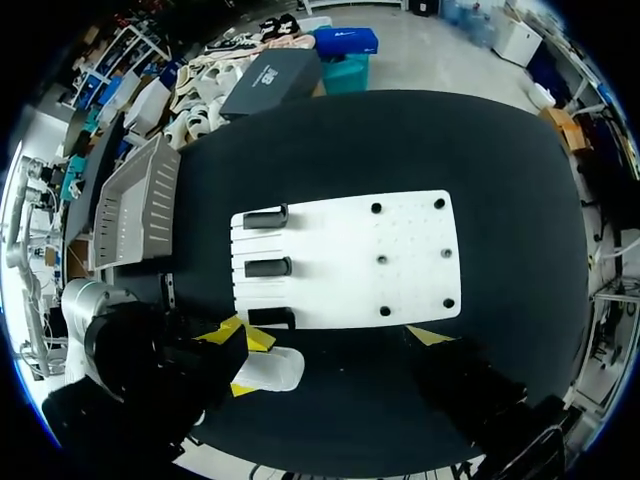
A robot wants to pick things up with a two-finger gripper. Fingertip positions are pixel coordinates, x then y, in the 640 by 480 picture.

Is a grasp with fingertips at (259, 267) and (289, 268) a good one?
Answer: No

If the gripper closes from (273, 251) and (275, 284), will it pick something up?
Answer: Yes

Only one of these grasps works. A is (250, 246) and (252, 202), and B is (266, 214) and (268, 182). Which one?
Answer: A

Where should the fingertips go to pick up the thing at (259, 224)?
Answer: [[271, 205], [271, 237]]

